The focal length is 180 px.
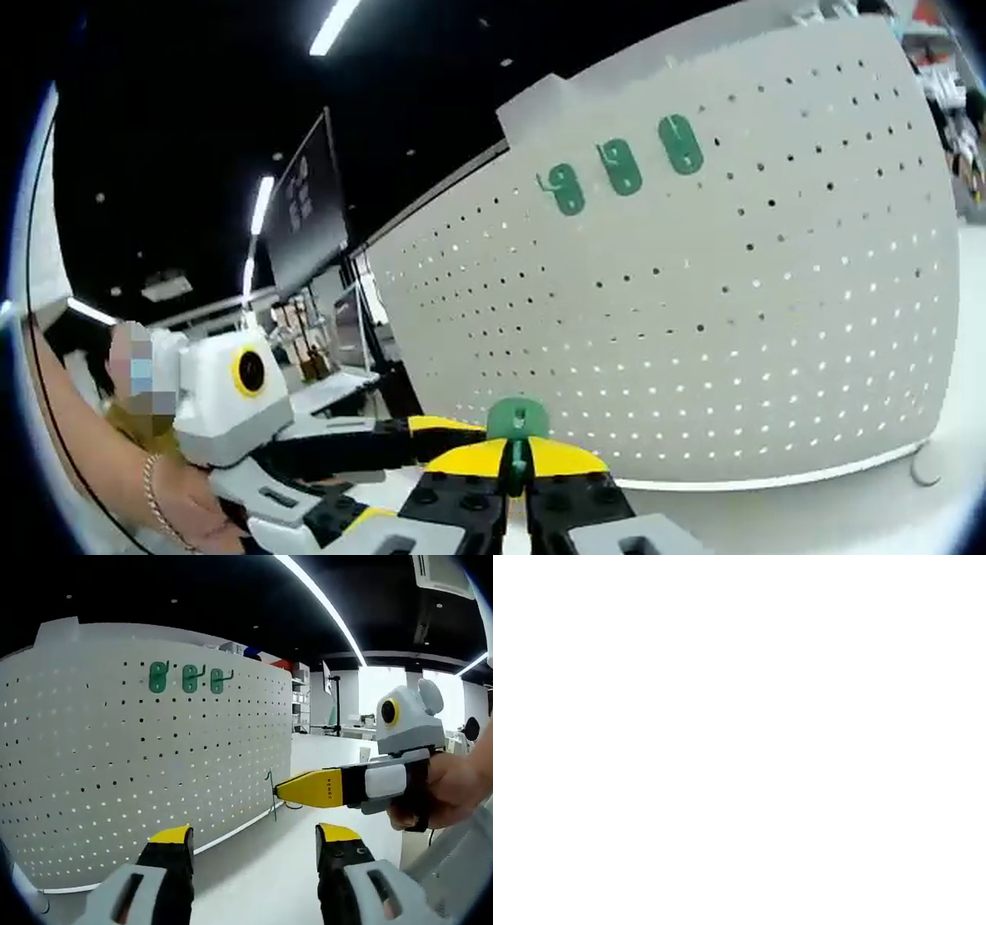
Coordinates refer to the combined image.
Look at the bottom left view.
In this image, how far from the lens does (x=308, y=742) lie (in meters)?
1.452

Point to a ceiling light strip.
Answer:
(320, 597)

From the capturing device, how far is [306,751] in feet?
3.726

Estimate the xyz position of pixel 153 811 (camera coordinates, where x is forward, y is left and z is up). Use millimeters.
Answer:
(225, 142, -106)

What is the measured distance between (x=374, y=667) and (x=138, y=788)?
19.960 ft

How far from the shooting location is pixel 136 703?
197 millimetres

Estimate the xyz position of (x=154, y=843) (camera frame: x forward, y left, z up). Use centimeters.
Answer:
(7.0, 4.8, -5.3)

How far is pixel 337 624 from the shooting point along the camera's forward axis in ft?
7.503

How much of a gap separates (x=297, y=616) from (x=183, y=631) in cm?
205.5

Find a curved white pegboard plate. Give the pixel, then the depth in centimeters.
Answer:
(125, 775), 19.4 centimeters

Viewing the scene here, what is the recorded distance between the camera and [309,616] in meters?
2.528

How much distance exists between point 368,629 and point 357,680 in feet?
7.009

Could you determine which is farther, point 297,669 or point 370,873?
point 297,669

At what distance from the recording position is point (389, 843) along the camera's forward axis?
0.237 metres

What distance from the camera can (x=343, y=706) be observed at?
479.9 centimetres

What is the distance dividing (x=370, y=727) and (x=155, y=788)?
3948mm

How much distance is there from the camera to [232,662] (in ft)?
0.995

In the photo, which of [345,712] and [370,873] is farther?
[345,712]

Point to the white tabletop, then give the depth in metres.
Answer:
(259, 891), 0.196 metres

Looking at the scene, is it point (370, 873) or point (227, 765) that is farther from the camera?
point (227, 765)
